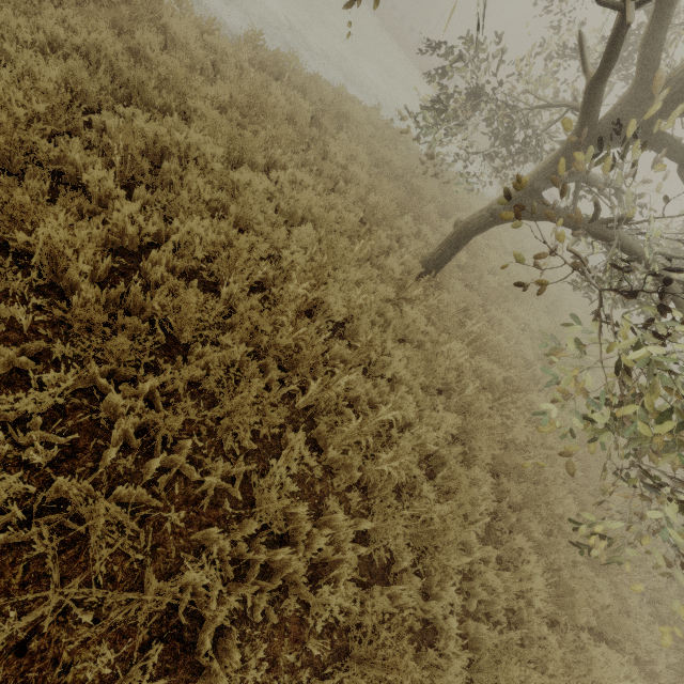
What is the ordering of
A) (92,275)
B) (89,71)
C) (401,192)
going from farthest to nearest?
(401,192) > (89,71) > (92,275)

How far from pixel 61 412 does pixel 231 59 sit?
792 cm

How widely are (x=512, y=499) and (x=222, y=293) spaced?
15.7 feet

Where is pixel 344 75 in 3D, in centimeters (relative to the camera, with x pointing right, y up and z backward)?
(11, 1064, -1364)

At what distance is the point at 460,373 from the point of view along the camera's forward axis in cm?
592

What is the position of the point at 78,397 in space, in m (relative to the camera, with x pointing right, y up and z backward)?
(-2.21, -0.46, -2.87)

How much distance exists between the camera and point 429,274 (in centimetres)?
686

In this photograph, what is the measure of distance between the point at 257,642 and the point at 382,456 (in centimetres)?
188

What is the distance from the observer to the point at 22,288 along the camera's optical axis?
3.01m

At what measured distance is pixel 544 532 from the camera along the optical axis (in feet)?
17.8

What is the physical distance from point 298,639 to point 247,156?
6385 millimetres

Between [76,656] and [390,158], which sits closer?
[76,656]

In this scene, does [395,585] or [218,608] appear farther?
[395,585]

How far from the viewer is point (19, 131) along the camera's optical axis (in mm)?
3232

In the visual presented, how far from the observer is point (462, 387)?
5.89 m

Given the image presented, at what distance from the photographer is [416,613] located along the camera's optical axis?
3221 mm

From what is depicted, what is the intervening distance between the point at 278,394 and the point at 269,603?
6.21ft

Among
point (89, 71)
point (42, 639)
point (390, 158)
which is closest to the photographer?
point (42, 639)

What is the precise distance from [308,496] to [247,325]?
188 centimetres

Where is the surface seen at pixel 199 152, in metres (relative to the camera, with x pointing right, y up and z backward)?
(-1.98, 2.63, -4.75)

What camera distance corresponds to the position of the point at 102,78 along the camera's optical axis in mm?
4652

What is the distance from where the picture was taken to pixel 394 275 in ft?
20.5

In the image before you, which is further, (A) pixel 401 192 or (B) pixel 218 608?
(A) pixel 401 192
